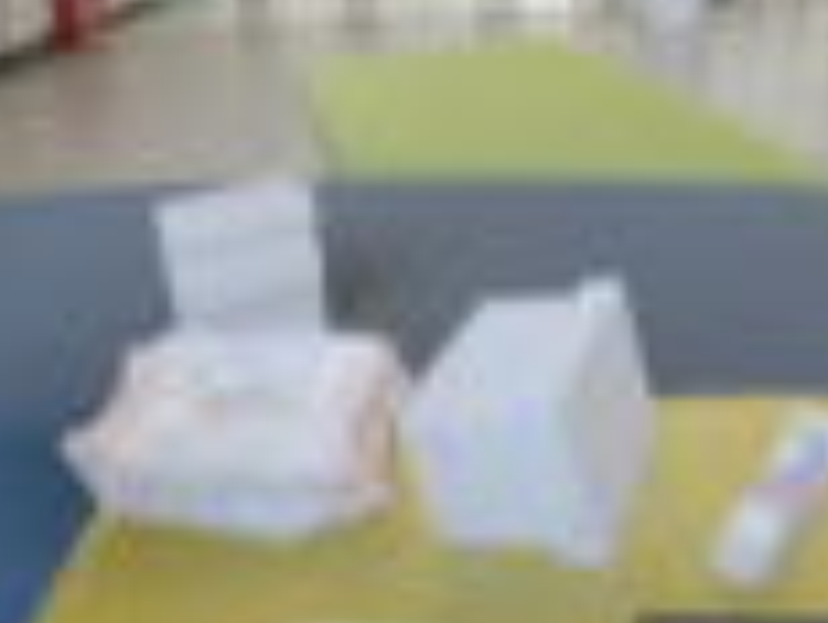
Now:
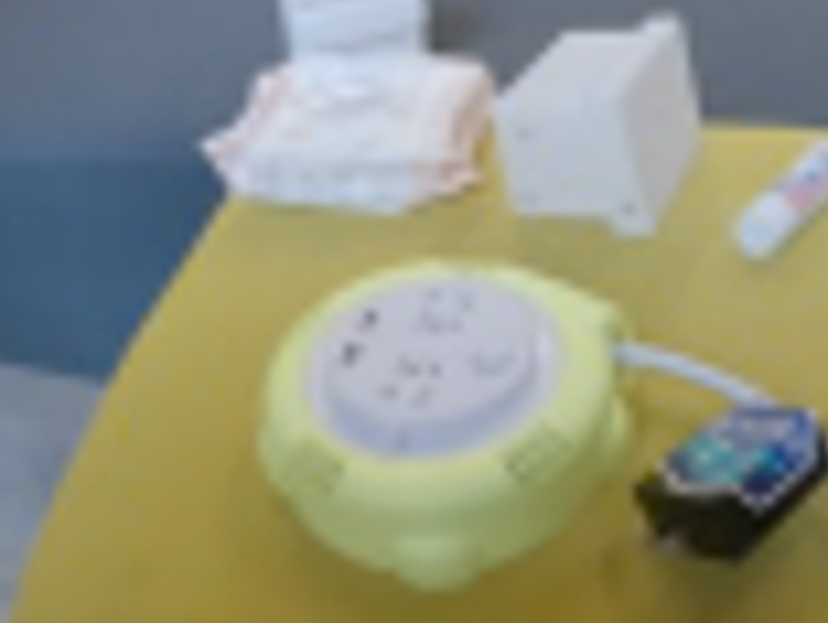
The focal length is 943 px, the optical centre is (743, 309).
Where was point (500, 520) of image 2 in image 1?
out of view
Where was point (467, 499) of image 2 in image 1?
out of view
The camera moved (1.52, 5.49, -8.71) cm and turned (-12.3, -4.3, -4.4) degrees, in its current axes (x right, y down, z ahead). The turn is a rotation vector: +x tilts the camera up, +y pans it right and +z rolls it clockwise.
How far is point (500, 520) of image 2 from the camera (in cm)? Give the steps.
In image 1: out of view, so can't triangulate
Estimated depth ≈ 30.4 cm
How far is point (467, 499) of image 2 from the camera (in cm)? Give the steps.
In image 1: out of view, so can't triangulate
Estimated depth ≈ 29.6 cm
